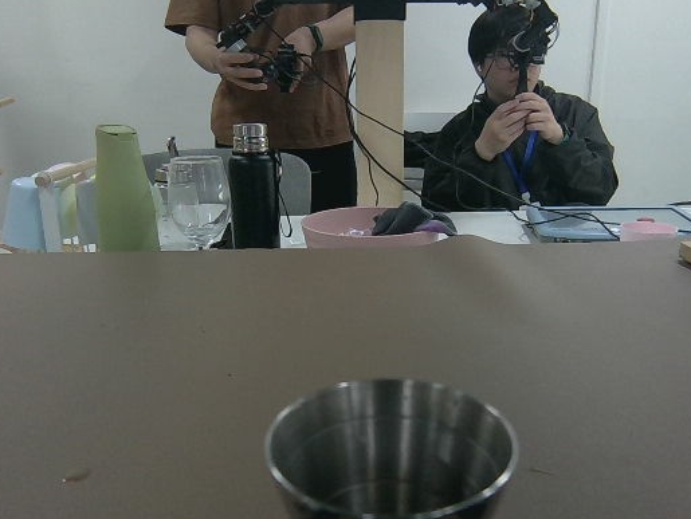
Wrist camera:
please estimate depth for pixel [591, 46]
Answer in a sentence.
The z-distance from the camera to pixel [591, 46] is 2.572 meters.
Could you estimate how far pixel [239, 301] is from the camera? Answer in a sentence.
Relative to the camera, pixel [239, 301] sits at a depth of 0.542 meters.
Pixel [270, 215] further away than pixel [173, 177]? Reply YES or NO.
YES
Let me know the depth of pixel [471, 380]. Answer in a sentence.
Pixel [471, 380] is at a depth of 0.389 meters.
Is pixel [108, 59] further back in the scene than pixel [501, 267]? Reply YES or NO.
YES
